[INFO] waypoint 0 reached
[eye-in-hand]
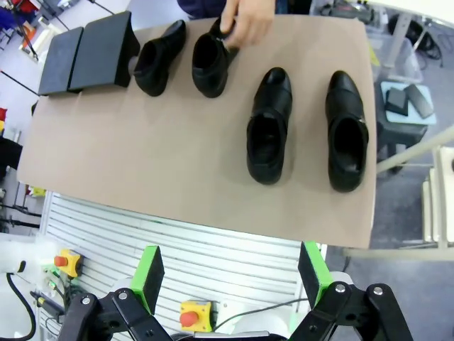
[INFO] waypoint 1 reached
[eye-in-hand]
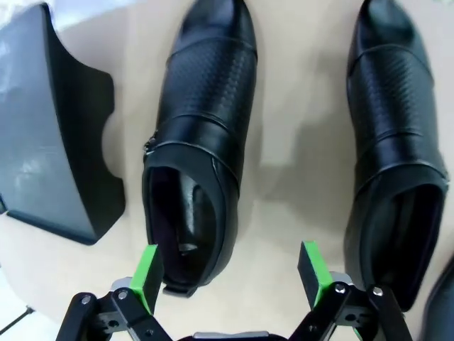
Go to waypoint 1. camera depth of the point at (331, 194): 23.2 centimeters.
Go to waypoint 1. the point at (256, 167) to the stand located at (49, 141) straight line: 20.0 centimeters.
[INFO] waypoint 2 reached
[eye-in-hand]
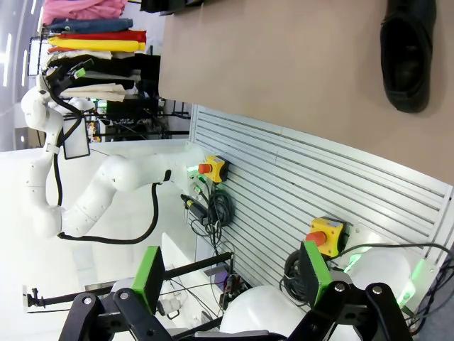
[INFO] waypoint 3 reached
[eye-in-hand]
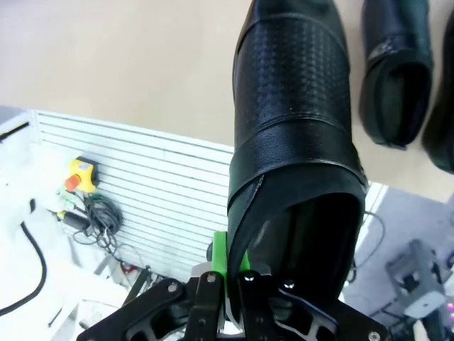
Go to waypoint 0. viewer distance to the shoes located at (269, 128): 49.0 centimeters.
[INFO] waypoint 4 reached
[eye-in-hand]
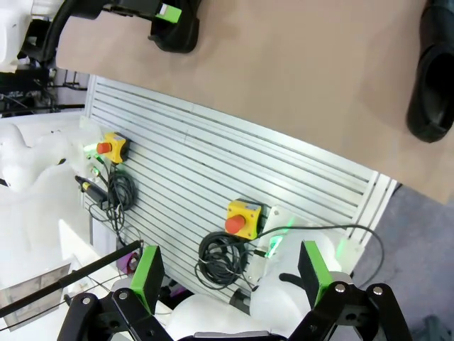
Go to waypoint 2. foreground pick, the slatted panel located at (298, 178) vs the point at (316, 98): The point at (316, 98).
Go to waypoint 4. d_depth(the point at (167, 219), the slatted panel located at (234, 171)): 15.1 centimeters.
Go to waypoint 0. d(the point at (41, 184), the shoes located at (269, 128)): 77.9 centimeters.
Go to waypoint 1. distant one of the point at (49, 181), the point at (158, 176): The point at (49, 181).
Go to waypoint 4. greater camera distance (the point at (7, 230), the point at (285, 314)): The point at (7, 230).
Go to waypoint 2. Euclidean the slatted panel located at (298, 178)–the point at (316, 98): 27.6 centimeters.
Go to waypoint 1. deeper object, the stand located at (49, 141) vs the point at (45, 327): The point at (45, 327).
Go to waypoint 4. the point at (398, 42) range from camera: 30.3 centimeters.
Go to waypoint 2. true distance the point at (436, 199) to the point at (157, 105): 329.5 centimeters.
